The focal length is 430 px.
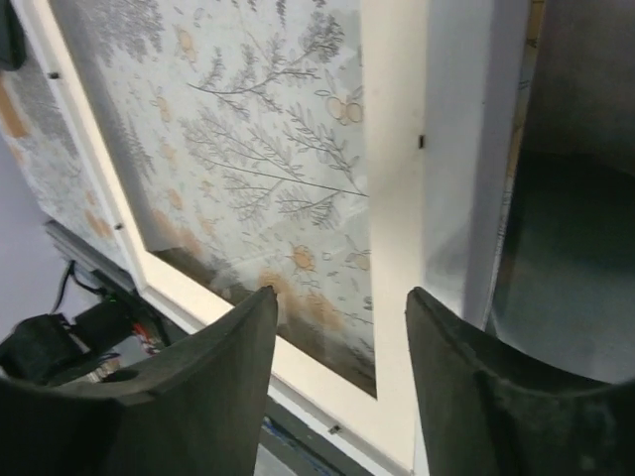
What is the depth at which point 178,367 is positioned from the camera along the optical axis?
8.1cm

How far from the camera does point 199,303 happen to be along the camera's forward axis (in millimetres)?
367

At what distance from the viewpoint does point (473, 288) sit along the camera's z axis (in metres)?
0.149

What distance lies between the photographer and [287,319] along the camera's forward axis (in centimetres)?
30.6

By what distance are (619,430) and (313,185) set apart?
18.6 centimetres

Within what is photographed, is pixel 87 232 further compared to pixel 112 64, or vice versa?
pixel 87 232

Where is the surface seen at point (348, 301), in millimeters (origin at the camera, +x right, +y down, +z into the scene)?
(18, 36, 240)

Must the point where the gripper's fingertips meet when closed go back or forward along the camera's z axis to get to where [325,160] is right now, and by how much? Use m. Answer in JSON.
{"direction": "forward", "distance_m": 0.050}

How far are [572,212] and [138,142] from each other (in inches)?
12.06

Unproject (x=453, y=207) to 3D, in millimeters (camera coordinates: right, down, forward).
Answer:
(43, -9, 131)

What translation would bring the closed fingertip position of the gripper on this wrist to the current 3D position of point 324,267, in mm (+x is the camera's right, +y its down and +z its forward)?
(-4, -4, 92)

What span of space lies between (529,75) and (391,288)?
0.098 m

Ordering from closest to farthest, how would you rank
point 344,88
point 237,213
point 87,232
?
point 344,88, point 237,213, point 87,232

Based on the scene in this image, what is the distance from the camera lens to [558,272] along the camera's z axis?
0.465 ft

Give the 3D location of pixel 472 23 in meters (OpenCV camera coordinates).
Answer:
(0.038, -0.052, 0.102)

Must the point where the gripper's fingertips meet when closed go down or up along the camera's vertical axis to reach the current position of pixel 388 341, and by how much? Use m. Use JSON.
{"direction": "down", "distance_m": 0.029}

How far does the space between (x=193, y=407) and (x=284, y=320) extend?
0.243m

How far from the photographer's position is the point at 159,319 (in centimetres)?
55.0

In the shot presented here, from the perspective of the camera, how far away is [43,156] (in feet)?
1.829

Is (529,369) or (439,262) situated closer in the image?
(529,369)

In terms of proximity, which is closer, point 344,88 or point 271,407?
point 344,88

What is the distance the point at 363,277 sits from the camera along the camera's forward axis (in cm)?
22.1

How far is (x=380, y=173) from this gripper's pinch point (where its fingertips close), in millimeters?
54

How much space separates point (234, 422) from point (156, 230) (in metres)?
0.339

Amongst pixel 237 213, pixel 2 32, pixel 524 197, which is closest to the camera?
pixel 524 197

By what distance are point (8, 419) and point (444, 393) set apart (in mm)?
74

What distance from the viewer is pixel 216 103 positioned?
9.41 inches
